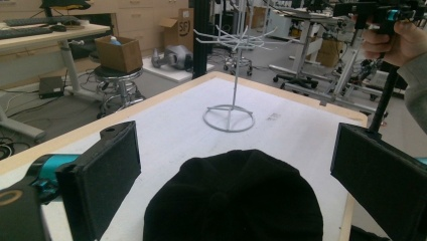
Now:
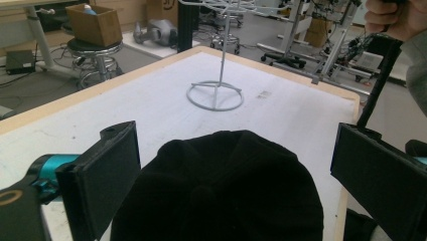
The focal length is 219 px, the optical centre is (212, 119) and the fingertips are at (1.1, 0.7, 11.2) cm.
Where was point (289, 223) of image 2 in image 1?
[292, 228]
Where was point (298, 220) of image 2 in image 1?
[300, 226]
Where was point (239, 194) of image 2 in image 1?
[248, 202]
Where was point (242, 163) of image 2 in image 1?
[251, 177]
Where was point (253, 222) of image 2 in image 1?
[261, 226]
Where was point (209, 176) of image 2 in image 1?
[224, 187]
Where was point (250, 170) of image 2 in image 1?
[257, 182]
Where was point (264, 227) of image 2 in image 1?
[270, 231]
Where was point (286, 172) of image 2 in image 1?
[289, 185]
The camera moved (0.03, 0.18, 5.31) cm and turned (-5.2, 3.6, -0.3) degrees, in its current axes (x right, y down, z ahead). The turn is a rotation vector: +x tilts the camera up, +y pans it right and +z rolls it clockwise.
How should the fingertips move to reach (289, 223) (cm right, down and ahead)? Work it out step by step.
Match in image 1: (292, 228)
Lens distortion: small
Corrected for the turn = (292, 228) rotated by (5.2, -3.6, 0.3) degrees = (273, 203)
Disparity in y = 203 - 223 = -20 px
Pixels from centre = 203 - 119 = 84 px
Depth = (focal length * move down - pixels from centre * move ahead) / disparity = (219 * 0.18 - 84 * 5.31) / (-20) = (39.42 - 446.04) / (-20) = -406.62 / (-20) = 20.3 cm
Right of the camera: about 7.3 cm
Down from the camera: about 9.8 cm
Offset = (right, down, depth) - fingertips = (7.3, 9.8, 20.3) - (1.1, 0.7, 11.2) = (6.2, 9.1, 9.1) cm
Between the fingers? no
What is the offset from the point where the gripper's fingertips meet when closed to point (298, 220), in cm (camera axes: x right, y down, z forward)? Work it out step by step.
Match in image 1: (300, 226)
Lens distortion: small
Corrected for the turn = (300, 226) rotated by (5.2, -3.6, 0.3) degrees = (281, 201)
Disparity in y = 201 - 220 = -19 px
Pixels from centre = 201 - 119 = 82 px
Depth = (focal length * move down - pixels from centre * move ahead) / disparity = (219 * 0.18 - 82 * 5.31) / (-19) = (39.42 - 435.42) / (-19) = -396 / (-19) = 20.8 cm
Right of the camera: about 8.3 cm
Down from the camera: about 9.7 cm
Offset = (right, down, depth) - fingertips = (8.3, 9.7, 20.8) - (1.1, 0.7, 11.2) = (7.2, 9.0, 9.6) cm
Between the fingers? no
